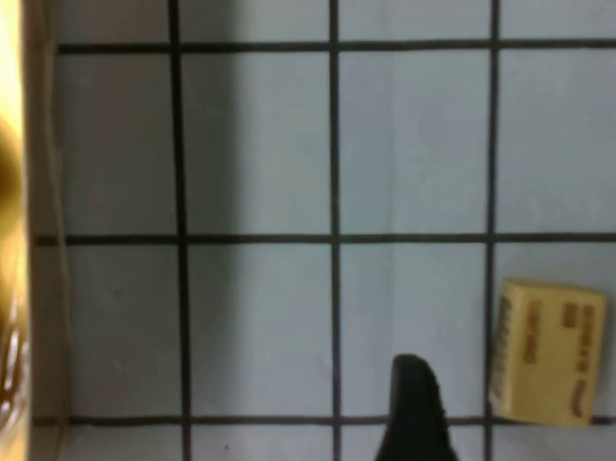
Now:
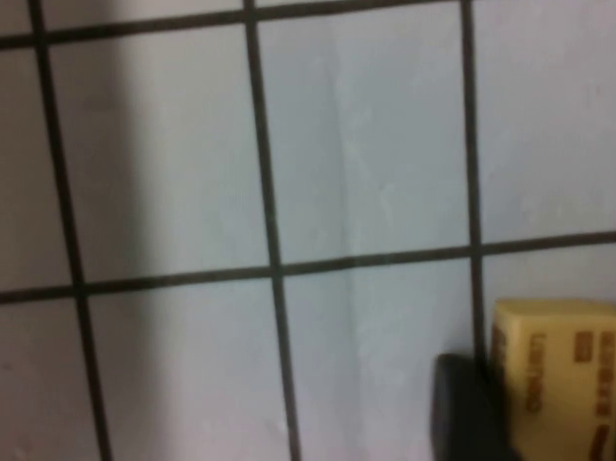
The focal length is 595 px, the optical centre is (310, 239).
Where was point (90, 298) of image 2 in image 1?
[189, 246]
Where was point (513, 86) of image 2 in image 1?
[526, 115]
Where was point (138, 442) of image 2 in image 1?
[213, 366]
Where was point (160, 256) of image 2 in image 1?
[247, 219]
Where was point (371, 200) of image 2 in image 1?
[412, 191]
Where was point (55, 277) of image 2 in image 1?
[165, 227]
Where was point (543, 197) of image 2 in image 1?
[543, 200]
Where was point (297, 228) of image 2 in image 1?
[354, 208]
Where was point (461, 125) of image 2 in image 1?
[485, 140]
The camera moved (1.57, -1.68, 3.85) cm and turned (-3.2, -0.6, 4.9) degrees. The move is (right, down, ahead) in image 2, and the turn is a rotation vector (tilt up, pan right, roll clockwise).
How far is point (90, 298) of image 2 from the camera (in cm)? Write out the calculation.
Same point in image 1: (189, 246)
Lens distortion: small
Corrected for the turn = (189, 246) rotated by (3.2, 0.6, -4.9) degrees = (195, 223)
Shift in x = 195 - 90 = 105 px
Pixels from centre = 195 - 310 = -115 px
Depth = (focal length × move right - pixels from centre × move ahead) / shift = (595 × 1.57 - (-115) × 3.85) / 105 = (934.15 - (-442.75)) / 105 = 1376.9 / 105 = 13.1 cm
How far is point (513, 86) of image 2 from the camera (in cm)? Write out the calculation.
Same point in image 1: (526, 115)
Lens distortion: small
Corrected for the turn = (526, 115) rotated by (3.2, 0.6, -4.9) degrees = (523, 61)
Shift in y = 61 - 86 = -25 px
Pixels from centre = 61 - 239 = -178 px
Depth = (focal length × move down - pixels from centre × move ahead) / shift = (595 × (-1.68) - (-178) × 3.85) / (-25) = (-999.6 - (-685.3)) / (-25) = -314.3 / (-25) = 12.6 cm
